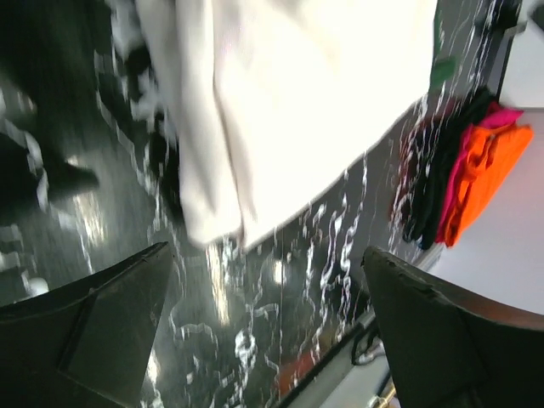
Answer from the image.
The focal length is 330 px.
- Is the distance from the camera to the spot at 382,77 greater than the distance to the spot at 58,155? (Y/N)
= Y.
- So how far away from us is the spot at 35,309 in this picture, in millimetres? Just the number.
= 70
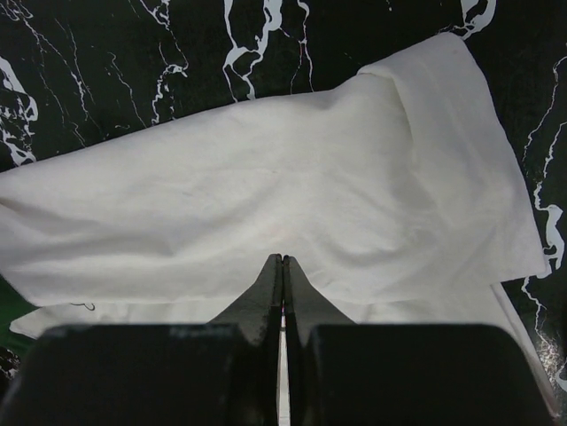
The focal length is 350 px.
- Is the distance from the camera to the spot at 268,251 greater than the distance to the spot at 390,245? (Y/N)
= Y.
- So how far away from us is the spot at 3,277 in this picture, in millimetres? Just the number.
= 340
